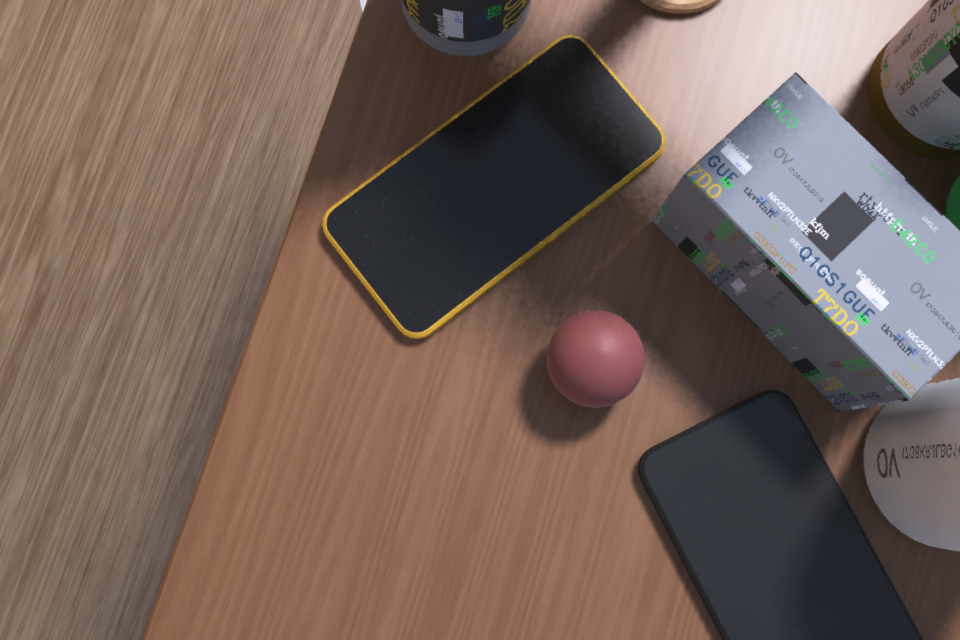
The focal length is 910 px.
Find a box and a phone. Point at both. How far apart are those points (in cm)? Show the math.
Box: pixel (823, 249), depth ≈ 36.1 cm
Phone: pixel (493, 186), depth ≈ 42.9 cm
Gap in the image plane ≈ 13.4 cm
Depth gap = 42.9 − 36.1 = 6.8 cm
Straight-line distance = √(gap in the image plane² + depth gap²) = √(13.4² + 6.8²) = 15.0 cm
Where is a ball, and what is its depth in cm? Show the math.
Location: (595, 358)
Edges: (547, 358), (644, 358)
Size in the image = 644 − 547 = 97 px
Actual size ≈ 4.1 cm
Distance = focal length × actual size / size in the image = 910 × 4.1 / 97 = 38.5 cm
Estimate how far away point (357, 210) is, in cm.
42.6
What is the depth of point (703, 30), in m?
0.451
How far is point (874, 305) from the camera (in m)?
0.358
